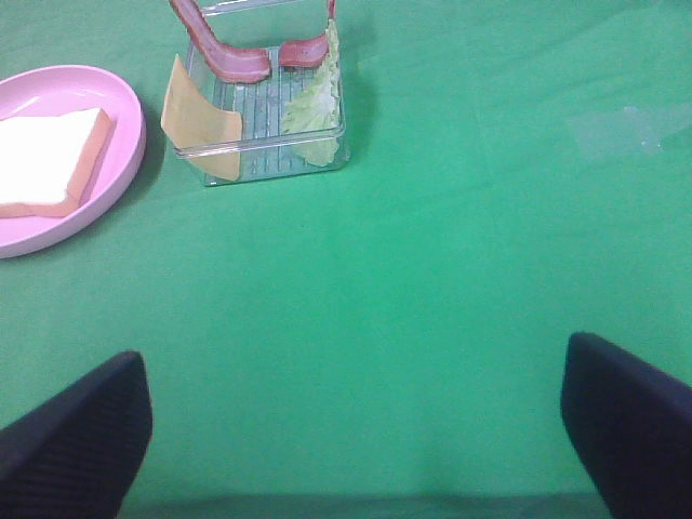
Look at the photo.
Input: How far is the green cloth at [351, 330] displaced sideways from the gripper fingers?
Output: Right by 8 millimetres
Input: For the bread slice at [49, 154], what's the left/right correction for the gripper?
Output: Left by 238 millimetres
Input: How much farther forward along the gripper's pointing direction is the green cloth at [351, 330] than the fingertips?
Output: 210 millimetres
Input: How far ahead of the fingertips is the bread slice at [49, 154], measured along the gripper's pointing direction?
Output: 351 millimetres
